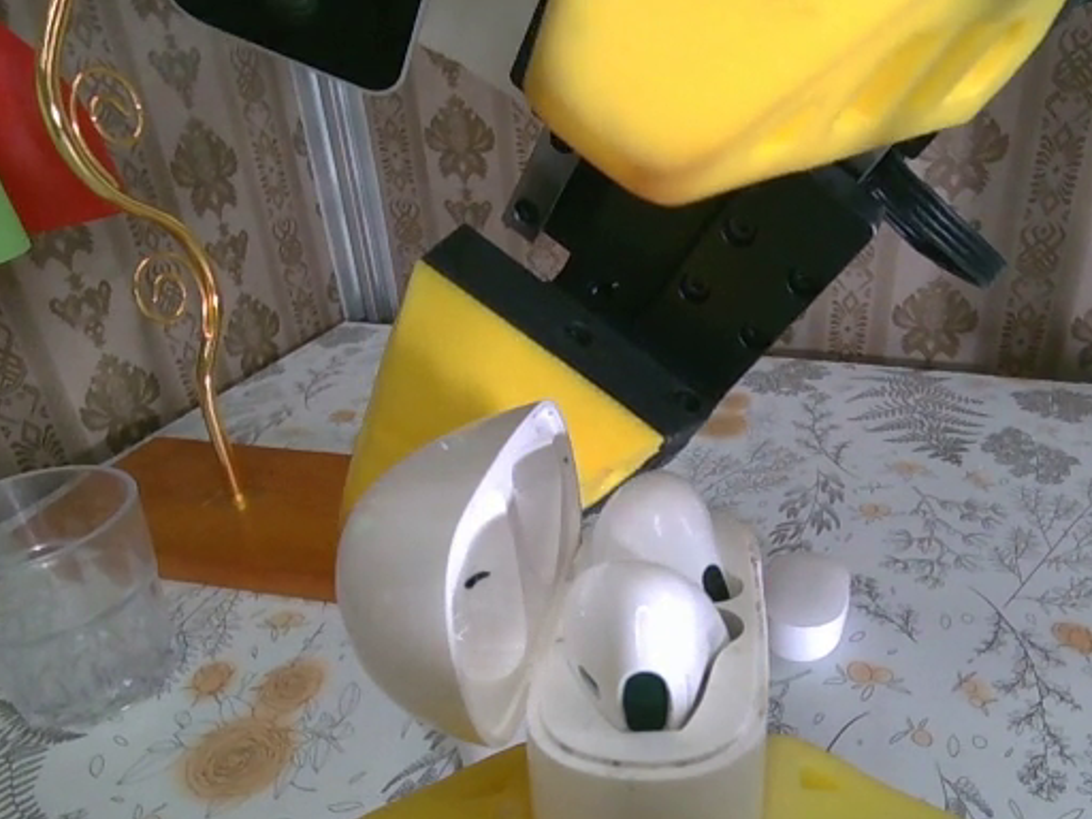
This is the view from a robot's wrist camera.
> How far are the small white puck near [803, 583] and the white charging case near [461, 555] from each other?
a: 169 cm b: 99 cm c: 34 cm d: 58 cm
c: 34 cm
